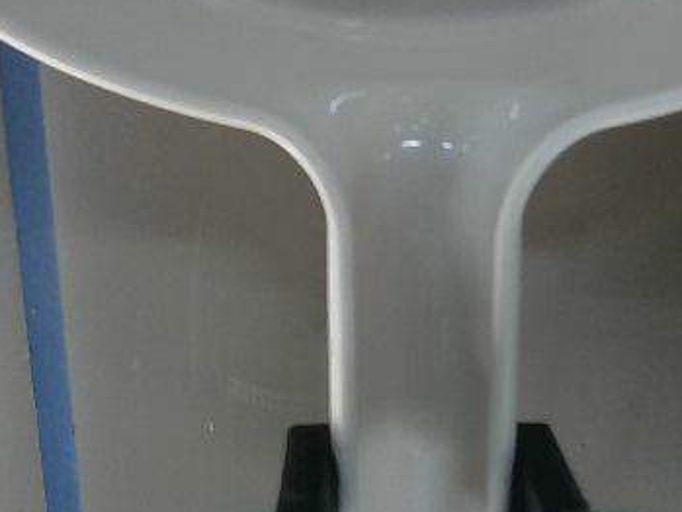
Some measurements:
### Between the spot at (71, 507) and the spot at (49, 384), what's the distance?
a) 1.4 inches b) 0.8 inches
a)

### Between the spot at (155, 475) and the spot at (85, 268), what's the distance?
a) 1.1 inches b) 2.3 inches
b)

### Between the spot at (200, 190) and the spot at (100, 215), what's the distance?
a) 1.0 inches b) 0.5 inches
a)

### Need depth of the spot at (49, 384) from the camera.
a) 9.3 inches b) 4.5 inches
a)

### If I'm looking through this camera, how far away is the spot at (200, 190)?
a) 1.8 inches b) 5.1 inches c) 8.5 inches d) 3.0 inches
c)

